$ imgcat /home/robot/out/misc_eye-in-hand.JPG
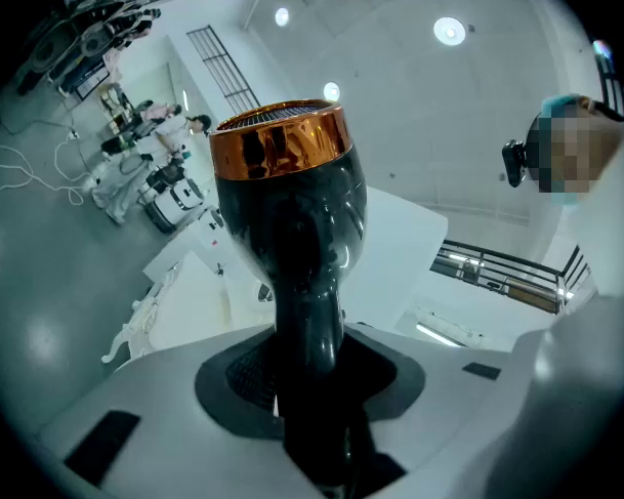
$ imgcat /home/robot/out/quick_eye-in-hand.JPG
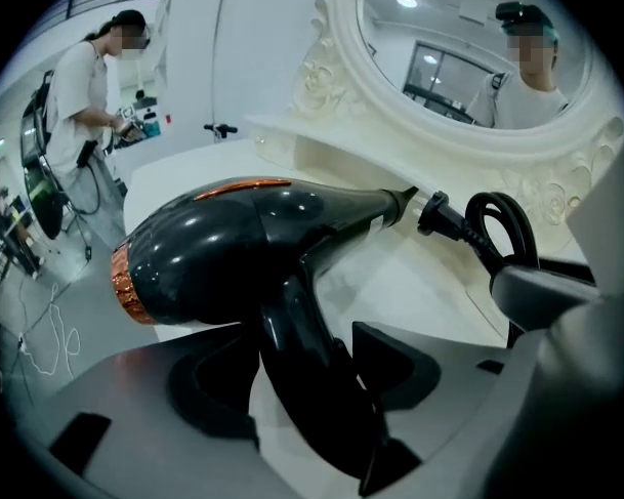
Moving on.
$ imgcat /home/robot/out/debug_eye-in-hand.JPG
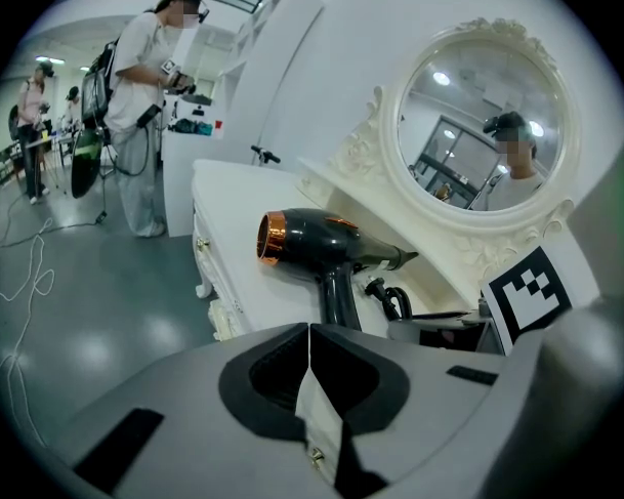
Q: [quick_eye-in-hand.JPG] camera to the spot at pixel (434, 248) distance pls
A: 23 centimeters
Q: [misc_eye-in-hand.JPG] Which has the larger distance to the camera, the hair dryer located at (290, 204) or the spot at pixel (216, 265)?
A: The spot at pixel (216, 265)
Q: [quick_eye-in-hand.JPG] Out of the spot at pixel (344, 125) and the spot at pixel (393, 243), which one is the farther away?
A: The spot at pixel (344, 125)
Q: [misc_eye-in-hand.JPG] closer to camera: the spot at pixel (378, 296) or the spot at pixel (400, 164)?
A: The spot at pixel (378, 296)
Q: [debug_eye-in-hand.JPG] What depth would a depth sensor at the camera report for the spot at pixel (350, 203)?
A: 42 centimeters
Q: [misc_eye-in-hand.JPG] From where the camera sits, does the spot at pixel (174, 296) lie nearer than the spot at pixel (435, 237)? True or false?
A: True
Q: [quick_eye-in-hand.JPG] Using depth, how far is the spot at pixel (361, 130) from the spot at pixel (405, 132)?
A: 9 centimeters
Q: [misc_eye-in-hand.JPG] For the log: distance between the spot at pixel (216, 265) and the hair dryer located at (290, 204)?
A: 193 centimeters
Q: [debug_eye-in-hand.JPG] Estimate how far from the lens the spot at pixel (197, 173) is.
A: 31 centimeters
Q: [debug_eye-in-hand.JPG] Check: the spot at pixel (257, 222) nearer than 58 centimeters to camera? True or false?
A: True
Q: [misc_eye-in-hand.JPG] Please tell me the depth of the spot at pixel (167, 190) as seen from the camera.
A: 214 centimeters
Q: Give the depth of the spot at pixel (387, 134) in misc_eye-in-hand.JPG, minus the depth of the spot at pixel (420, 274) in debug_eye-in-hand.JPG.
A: 297 centimeters
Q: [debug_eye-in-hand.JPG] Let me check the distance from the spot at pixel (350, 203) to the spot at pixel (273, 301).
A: 35 centimeters
